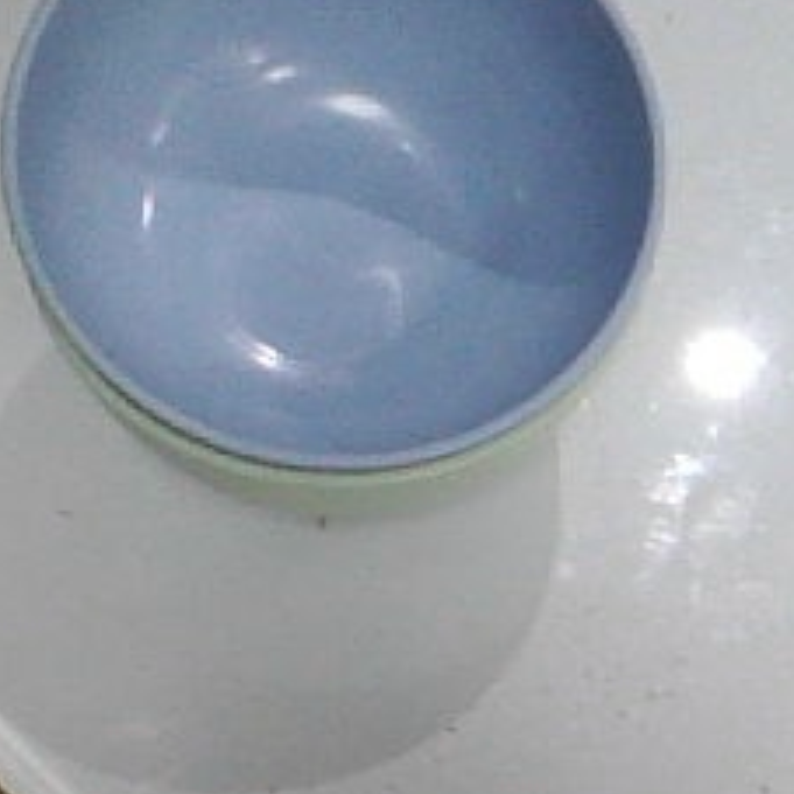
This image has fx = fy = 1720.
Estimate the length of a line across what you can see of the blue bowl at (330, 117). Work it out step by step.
Real span ~ 13.5 cm
Opposite edges: (5, 162), (655, 162)
Span in pixels = 655 - 5 = 650 px
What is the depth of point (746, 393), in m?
0.416
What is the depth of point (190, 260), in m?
0.410
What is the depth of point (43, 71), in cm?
35.6
